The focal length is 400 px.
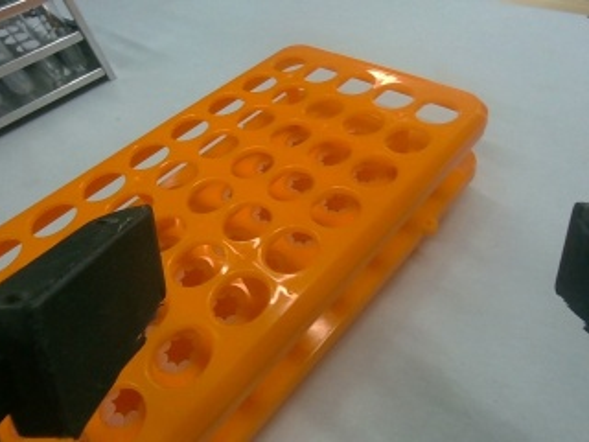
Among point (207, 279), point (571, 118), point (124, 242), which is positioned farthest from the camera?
point (571, 118)

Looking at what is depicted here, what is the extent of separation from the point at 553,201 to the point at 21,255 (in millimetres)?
226

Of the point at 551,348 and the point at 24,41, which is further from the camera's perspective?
the point at 24,41

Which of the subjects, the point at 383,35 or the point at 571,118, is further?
the point at 383,35

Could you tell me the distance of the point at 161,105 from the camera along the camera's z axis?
309 millimetres

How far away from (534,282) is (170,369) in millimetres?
141

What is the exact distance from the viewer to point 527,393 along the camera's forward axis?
0.428ft

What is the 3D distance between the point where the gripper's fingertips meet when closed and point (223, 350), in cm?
4.7

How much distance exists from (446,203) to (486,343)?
60 millimetres

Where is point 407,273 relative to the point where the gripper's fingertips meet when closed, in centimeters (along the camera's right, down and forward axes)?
(3.1, 1.5, 6.1)

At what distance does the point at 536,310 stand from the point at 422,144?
0.080 metres

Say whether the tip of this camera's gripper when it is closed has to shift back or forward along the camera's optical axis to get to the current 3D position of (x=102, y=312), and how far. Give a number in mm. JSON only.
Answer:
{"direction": "back", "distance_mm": 41}

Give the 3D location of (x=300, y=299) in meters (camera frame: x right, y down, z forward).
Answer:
(0.002, 0.023, 0.120)

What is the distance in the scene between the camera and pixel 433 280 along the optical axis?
6.59 inches

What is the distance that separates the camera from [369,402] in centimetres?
14.0

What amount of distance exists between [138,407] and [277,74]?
0.542ft

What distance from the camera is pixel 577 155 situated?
7.75 inches

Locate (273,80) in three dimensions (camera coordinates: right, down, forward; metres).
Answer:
(-0.011, -0.075, 0.215)

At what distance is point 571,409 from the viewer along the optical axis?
0.123 m

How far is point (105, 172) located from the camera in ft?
0.590

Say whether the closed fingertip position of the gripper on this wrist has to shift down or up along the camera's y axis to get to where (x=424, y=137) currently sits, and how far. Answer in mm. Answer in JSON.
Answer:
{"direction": "up", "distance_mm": 42}

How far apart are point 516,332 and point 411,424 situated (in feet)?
0.177

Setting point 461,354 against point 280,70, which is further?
point 280,70

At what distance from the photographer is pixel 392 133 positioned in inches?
6.38

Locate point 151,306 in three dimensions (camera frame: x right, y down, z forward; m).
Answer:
(-0.029, 0.018, 0.085)

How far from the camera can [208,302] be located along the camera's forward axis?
0.124m

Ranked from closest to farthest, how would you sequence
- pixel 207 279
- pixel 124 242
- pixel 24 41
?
pixel 124 242 < pixel 207 279 < pixel 24 41
